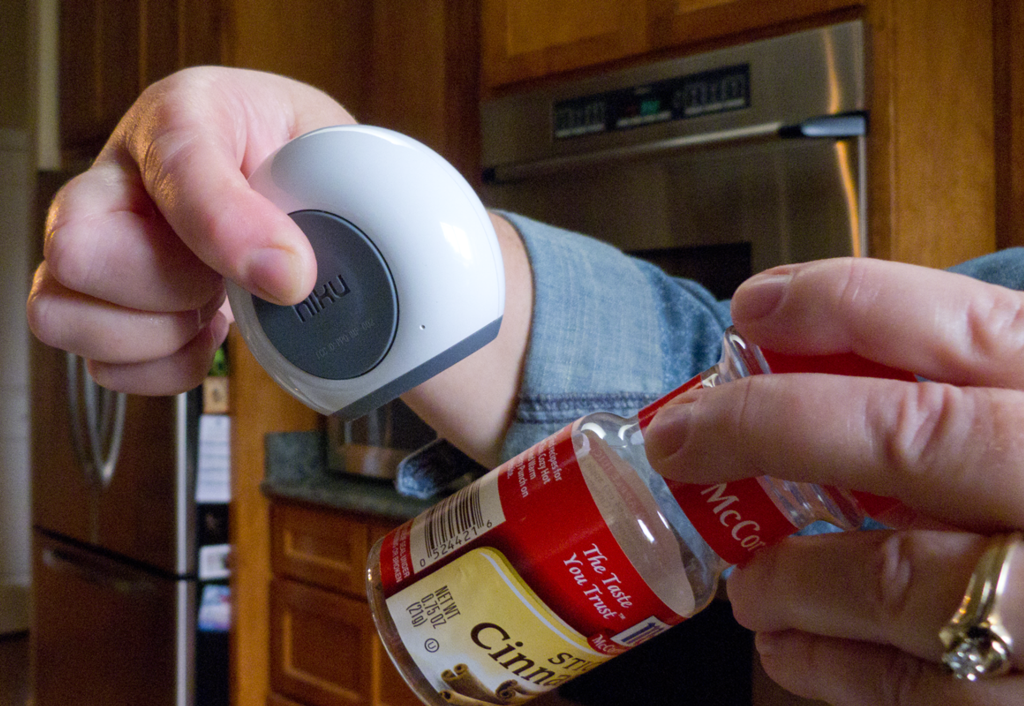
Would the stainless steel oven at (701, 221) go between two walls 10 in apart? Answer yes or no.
No.
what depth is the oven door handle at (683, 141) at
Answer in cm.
Around 181.4 cm.
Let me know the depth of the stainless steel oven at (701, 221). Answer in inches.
Around 73.3 in.
